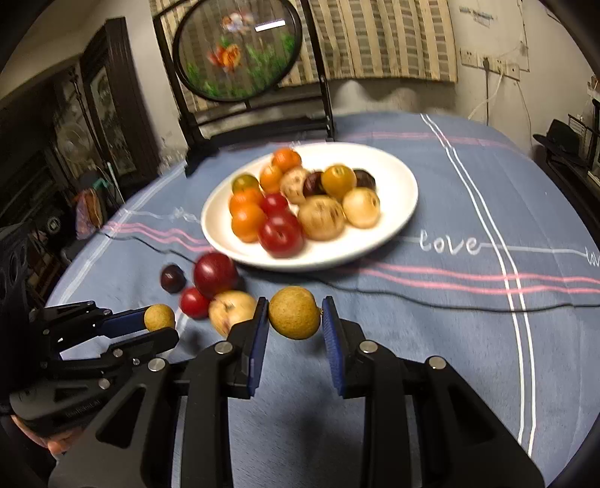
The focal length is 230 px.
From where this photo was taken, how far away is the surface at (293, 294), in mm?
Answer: Approximately 114 mm
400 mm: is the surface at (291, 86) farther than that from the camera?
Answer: Yep
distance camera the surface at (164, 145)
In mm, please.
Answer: Approximately 1350 mm
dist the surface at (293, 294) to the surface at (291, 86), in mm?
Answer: Approximately 1054 mm
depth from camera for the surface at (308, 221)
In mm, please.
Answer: Approximately 210 mm
